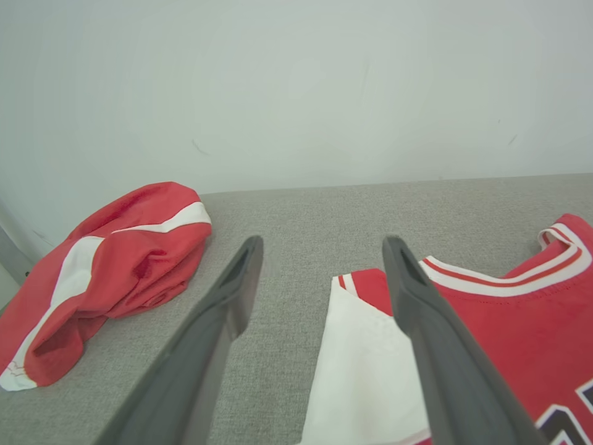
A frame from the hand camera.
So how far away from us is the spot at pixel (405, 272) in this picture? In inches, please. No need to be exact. around 3 inches
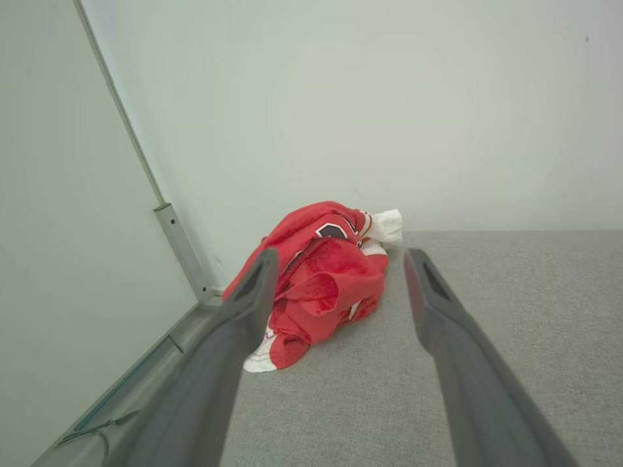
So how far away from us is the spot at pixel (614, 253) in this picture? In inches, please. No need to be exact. around 12 inches
